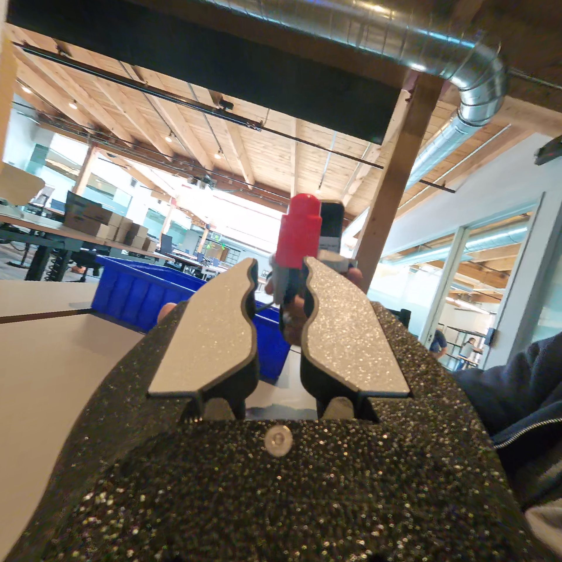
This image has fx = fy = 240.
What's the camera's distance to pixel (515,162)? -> Close to 7.9 feet.
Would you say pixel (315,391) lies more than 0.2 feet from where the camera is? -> yep
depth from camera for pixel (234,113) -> The depth is 12.9 feet.
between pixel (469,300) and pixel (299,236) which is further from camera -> Pixel (469,300) lies farther out.
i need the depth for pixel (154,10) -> 6.9 feet, roughly.
